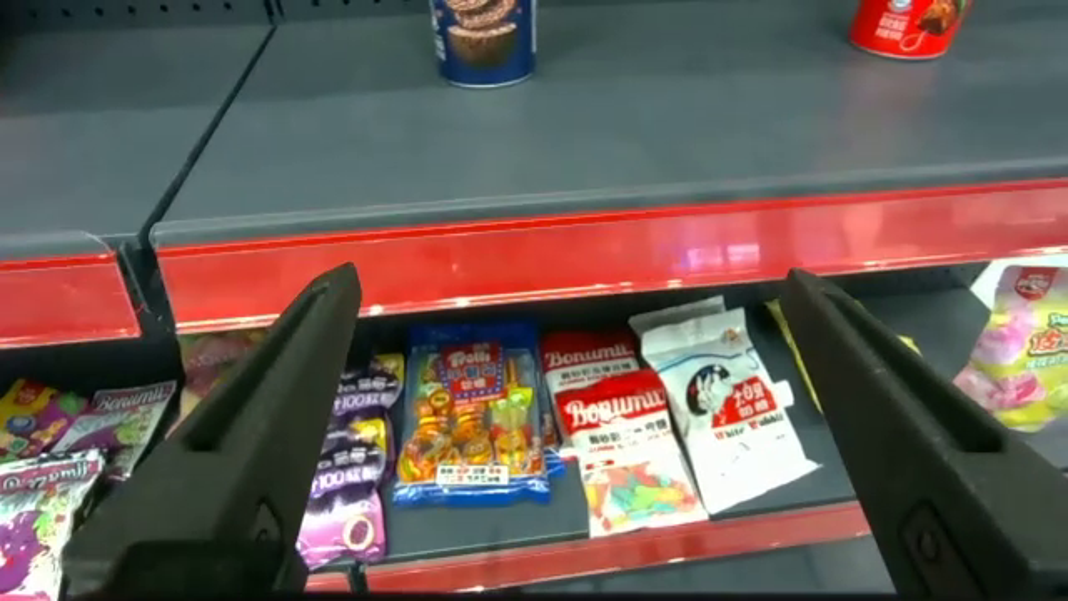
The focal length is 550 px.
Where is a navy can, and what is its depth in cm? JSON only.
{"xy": [484, 27], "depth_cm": 32.3}
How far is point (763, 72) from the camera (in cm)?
36.0
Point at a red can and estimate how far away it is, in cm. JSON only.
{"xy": [903, 27], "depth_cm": 36.7}
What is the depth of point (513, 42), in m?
0.333
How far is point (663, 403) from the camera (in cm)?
60.0
